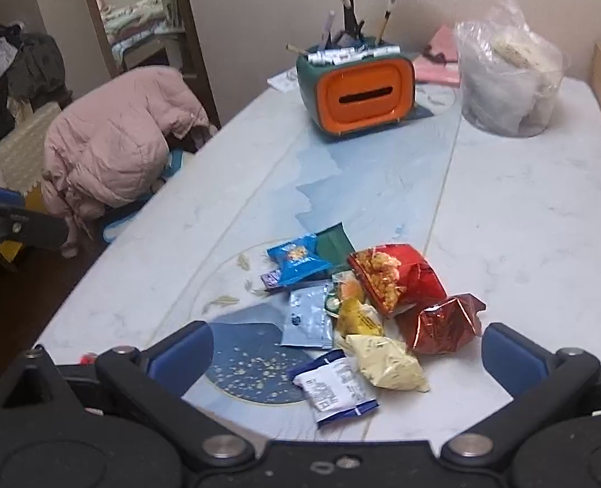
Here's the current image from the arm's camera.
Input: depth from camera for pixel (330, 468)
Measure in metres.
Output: 0.054
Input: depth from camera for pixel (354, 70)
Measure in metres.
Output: 0.655
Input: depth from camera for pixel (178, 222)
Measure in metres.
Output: 0.658
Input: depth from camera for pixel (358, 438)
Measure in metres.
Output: 0.380
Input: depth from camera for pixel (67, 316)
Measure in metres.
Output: 0.552
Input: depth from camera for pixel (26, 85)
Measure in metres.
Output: 1.595
